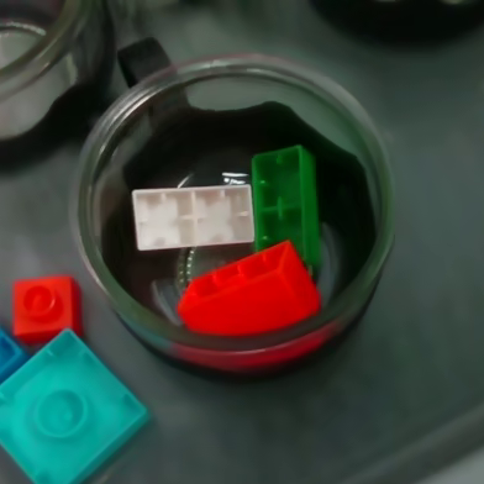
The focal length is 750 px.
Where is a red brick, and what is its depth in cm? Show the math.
Pixel: (46, 309)
Edges: (44, 277), (48, 340)
Size in the image = √((48 - 44)² + (340 - 277)²) = 63 px
Physical size ≈ 1.7 cm
Depth = focal length × physical size / size in the image = 750 × 1.7 / 63 = 20.2 cm
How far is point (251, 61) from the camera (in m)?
0.186
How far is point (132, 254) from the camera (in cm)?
20.4
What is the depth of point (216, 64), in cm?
18.7
